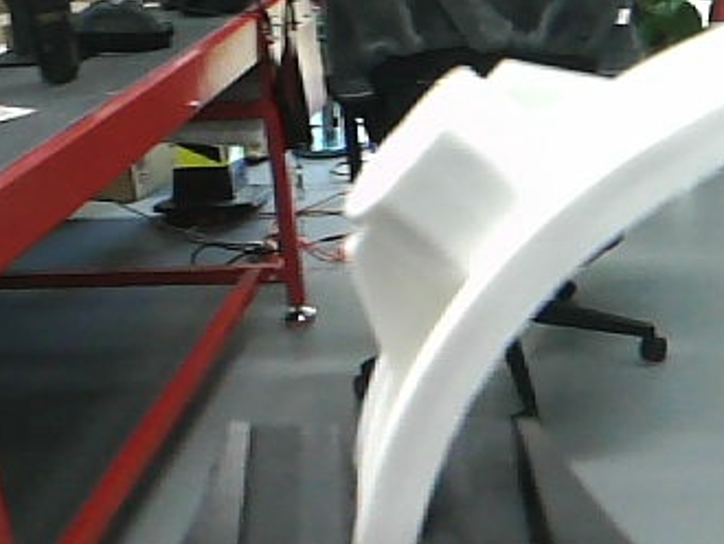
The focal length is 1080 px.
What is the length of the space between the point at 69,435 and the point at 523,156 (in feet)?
7.634

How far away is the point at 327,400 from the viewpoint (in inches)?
90.56

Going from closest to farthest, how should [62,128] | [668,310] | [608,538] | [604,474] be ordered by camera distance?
[608,538], [62,128], [604,474], [668,310]

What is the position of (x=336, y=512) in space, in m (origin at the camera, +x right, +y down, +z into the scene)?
(-0.002, 0.020, 0.094)

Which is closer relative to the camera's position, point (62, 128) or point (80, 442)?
point (62, 128)

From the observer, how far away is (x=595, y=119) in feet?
0.298

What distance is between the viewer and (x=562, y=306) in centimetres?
228.5

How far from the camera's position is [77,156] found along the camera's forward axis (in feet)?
5.126

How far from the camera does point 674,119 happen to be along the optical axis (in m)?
0.082

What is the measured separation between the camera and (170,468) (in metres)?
2.152

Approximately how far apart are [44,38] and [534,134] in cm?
186.1

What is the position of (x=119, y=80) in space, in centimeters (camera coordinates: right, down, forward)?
(-41.5, -33.0, 185.6)

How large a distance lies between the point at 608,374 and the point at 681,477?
0.378 m

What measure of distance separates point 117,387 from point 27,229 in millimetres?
1121

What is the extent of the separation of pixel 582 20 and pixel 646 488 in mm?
941

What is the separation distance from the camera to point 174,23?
2.311m

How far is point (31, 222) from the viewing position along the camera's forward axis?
142.3 cm

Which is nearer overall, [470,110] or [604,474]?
[470,110]

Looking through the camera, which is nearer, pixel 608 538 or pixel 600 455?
pixel 608 538

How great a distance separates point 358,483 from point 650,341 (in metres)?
2.258

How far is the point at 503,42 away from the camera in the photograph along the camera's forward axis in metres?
2.249

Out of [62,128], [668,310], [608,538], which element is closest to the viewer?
[608,538]

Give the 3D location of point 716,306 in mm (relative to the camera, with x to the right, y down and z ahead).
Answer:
(806, 77, 2476)
